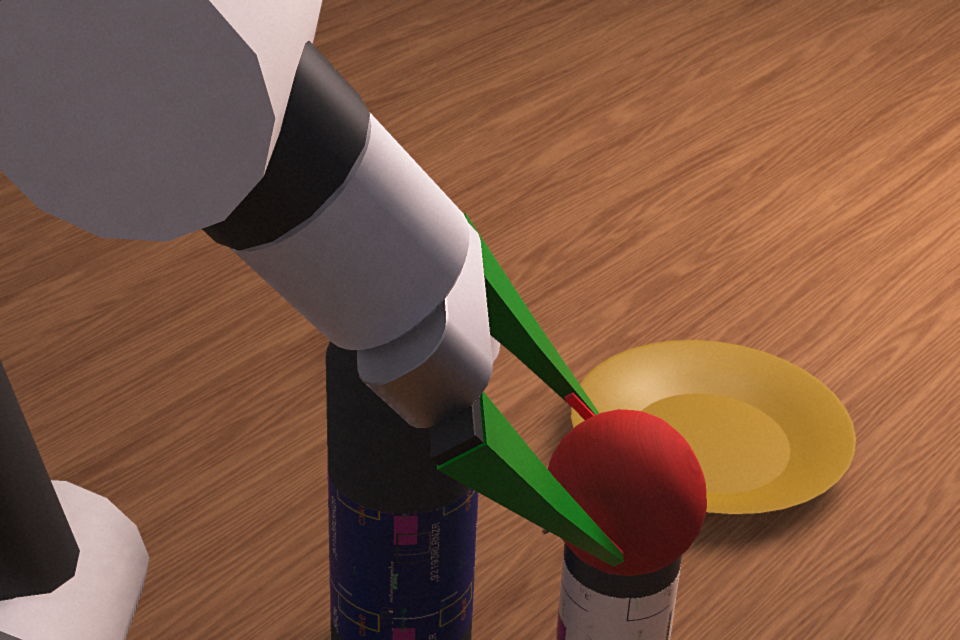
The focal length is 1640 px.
Looking through the camera, the point at x=350, y=529 is about 93.4 centimetres away.
Between the point at x=43, y=615 and the plate at x=735, y=418, the object deeper in the scene is the plate at x=735, y=418.
Comparing how far the point at x=328, y=129 and the point at x=761, y=586 are from the camera, the farther is the point at x=761, y=586.
The distance from the plate at x=735, y=418 to the point at x=43, y=615 is 63.3 centimetres.
Of the pair the point at x=239, y=345 and the point at x=722, y=512, the one farther out is the point at x=239, y=345.
Seen from the camera, the point at x=351, y=80 lies at a depth of 171.7 centimetres.
